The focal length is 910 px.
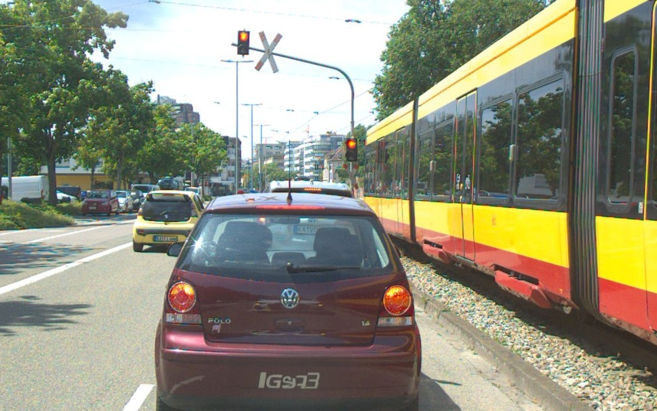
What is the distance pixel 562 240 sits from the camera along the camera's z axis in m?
9.41

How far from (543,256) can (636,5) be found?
10.5ft

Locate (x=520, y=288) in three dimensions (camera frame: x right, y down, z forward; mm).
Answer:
(2229, 915, 10741)

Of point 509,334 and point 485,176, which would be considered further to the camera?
point 485,176

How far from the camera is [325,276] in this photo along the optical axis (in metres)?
5.21

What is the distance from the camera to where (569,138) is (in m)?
9.09

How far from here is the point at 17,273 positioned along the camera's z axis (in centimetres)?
1618

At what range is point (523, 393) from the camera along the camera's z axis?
7.25m

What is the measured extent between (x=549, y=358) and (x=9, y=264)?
12.9 meters

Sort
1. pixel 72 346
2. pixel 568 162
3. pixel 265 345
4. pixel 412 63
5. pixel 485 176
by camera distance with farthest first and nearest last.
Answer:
1. pixel 412 63
2. pixel 485 176
3. pixel 568 162
4. pixel 72 346
5. pixel 265 345

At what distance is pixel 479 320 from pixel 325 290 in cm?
591

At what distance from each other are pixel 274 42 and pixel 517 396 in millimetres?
23780

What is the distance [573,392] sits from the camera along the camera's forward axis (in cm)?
671

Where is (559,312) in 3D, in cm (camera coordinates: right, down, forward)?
(276, 122, 1106)

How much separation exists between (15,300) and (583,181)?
24.9 ft

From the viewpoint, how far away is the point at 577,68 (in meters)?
8.97

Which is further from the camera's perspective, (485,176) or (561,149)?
(485,176)

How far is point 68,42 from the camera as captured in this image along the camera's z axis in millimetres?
49583

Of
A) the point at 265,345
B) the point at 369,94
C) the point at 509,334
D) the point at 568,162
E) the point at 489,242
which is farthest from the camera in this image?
the point at 369,94

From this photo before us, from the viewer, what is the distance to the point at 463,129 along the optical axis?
1424 cm

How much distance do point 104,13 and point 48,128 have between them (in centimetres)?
698

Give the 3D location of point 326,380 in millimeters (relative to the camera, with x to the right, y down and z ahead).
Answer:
(-13, 936, 5135)

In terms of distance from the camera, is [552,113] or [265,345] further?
[552,113]
